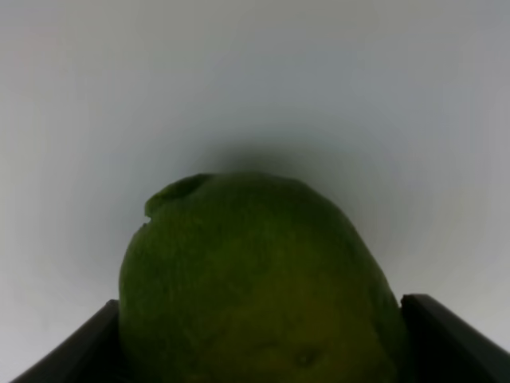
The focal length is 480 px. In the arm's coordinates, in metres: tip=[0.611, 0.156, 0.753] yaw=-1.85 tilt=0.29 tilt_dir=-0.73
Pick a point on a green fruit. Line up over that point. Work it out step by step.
Green fruit: pixel (259, 279)
Where the gripper would land: (272, 311)
Offset right in the image ≈ -0.008 m
Offset up in the image ≈ 0.020 m
Image right, in the arm's axes = (cos(yaw), sin(yaw)) = (cos(-1.85), sin(-1.85)) = (-0.276, -0.961)
Image up, in the arm's axes = (-sin(yaw), cos(yaw)) = (0.961, -0.276)
Move = offset right · image right + offset up · image up = -0.008 · (-0.276, -0.961) + 0.020 · (0.961, -0.276) = (0.021, 0.002) m
Target = tip + move = (0.611, 0.156) + (0.021, 0.002) = (0.632, 0.158) m
Distance to move = √(0.021² + 0.002²) = 0.021 m
Lined up before moving (within 0.02 m)? 0.021 ≥ 0.02, so no
